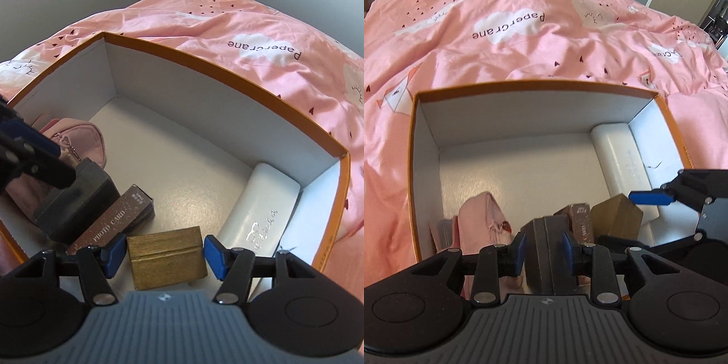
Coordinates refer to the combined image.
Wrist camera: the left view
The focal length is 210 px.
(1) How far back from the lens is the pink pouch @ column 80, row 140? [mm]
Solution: Depth: 188 mm.
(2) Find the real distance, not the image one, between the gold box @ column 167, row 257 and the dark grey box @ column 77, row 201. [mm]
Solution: Just about 86 mm.
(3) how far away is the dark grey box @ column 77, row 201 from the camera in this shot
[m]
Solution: Estimated at 0.146 m.
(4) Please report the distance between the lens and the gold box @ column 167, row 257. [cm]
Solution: 11.8 cm or so.
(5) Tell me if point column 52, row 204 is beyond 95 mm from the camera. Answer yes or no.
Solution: Yes
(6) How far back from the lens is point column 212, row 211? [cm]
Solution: The camera is 22.4 cm from point column 212, row 211.
